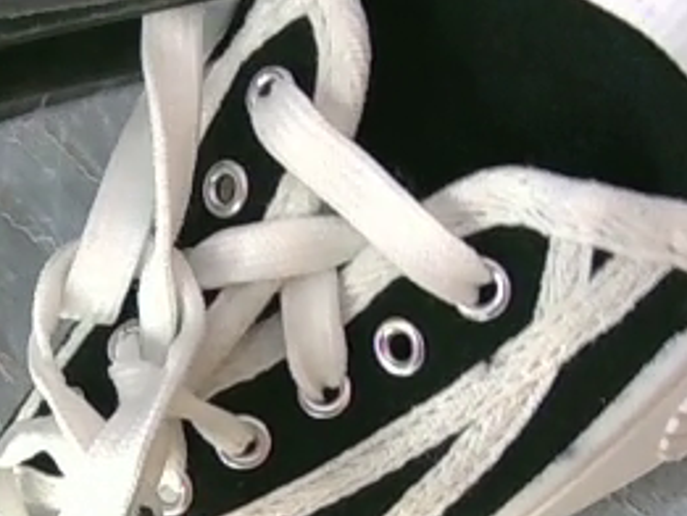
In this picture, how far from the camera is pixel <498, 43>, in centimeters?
Maybe 14.5 centimeters.
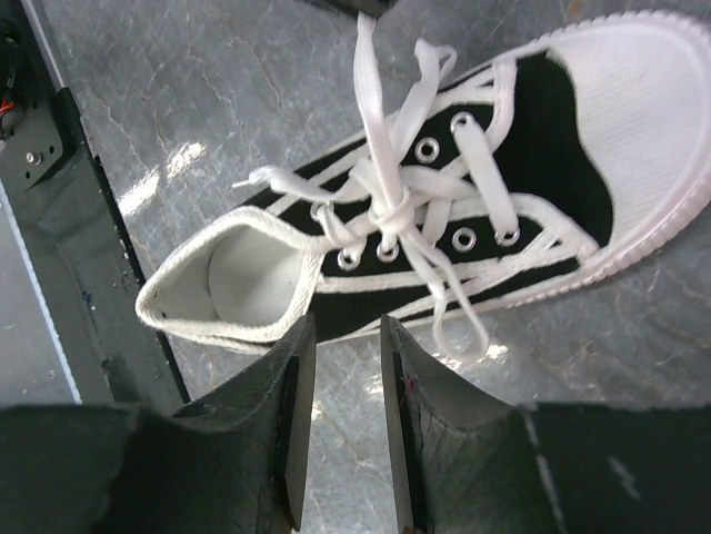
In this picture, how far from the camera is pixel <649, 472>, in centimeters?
Maybe 3.1 centimeters.
